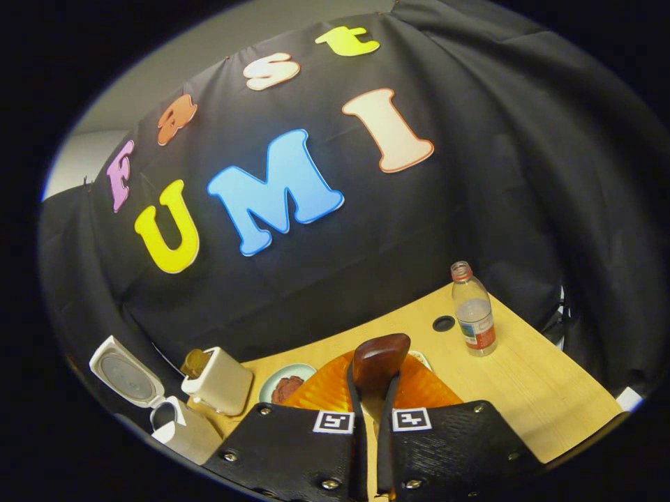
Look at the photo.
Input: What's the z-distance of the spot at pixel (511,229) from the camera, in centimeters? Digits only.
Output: 54.7
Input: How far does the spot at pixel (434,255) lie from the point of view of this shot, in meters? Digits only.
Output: 0.658
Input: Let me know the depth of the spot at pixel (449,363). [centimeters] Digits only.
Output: 38.3
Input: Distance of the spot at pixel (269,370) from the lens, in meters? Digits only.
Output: 0.658
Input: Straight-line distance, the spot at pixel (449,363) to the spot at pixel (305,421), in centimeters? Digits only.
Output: 45.9
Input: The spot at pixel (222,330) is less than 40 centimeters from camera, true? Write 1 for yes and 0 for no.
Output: 0
